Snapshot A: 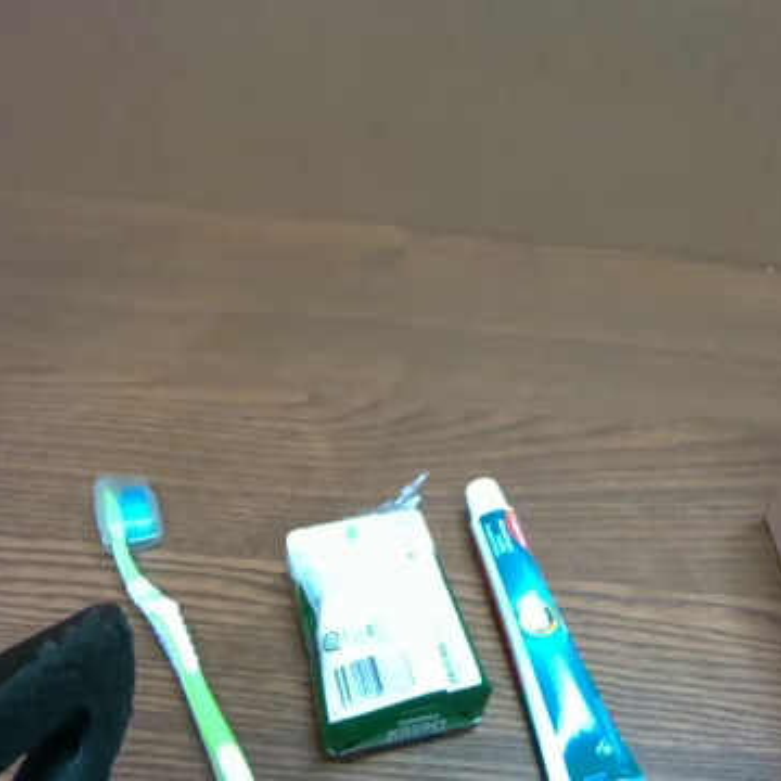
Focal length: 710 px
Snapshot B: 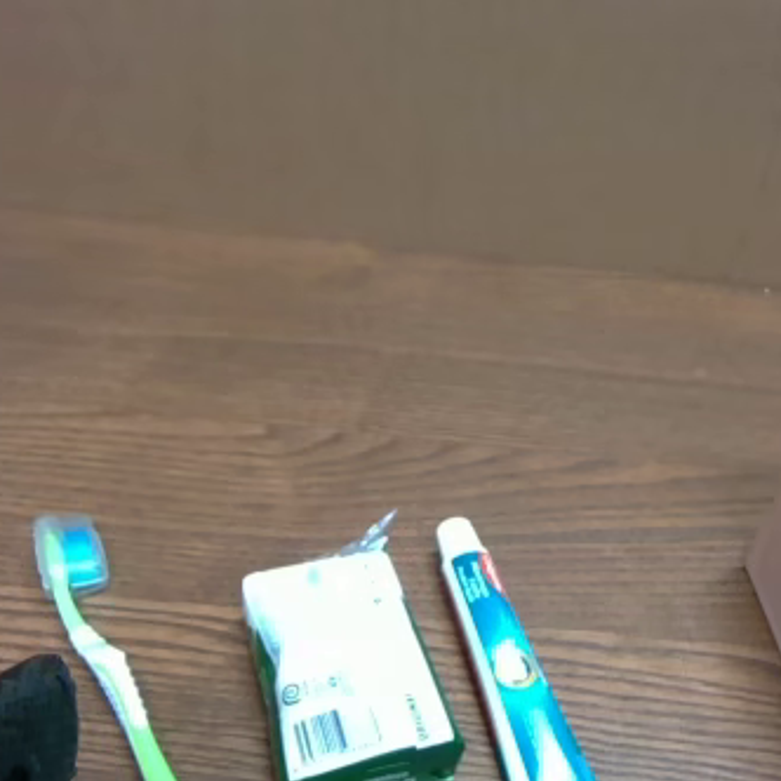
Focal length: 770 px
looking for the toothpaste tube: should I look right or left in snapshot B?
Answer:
right
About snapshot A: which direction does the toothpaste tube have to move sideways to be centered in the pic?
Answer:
left
